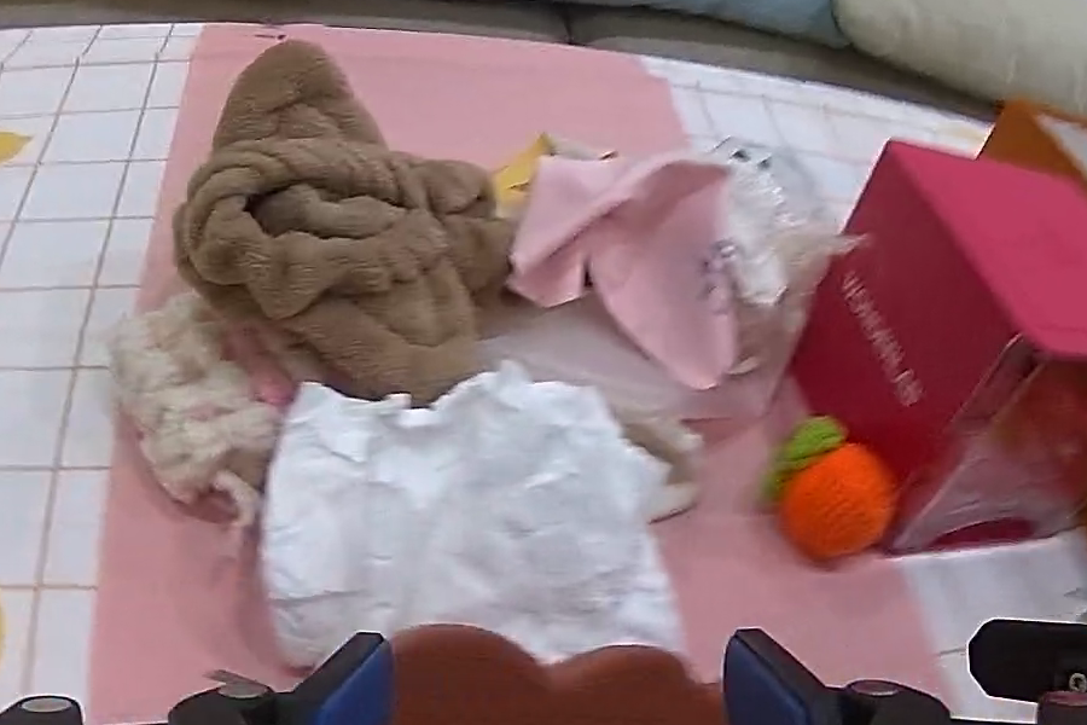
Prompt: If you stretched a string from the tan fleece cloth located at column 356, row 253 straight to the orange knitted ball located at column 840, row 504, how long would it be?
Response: 19.8cm

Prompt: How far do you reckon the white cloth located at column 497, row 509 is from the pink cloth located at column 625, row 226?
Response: 15.6cm

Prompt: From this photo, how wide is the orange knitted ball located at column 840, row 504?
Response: 4.7cm

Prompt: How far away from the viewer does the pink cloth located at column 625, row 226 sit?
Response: 36.1cm

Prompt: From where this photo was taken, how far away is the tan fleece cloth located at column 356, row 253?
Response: 27.4cm

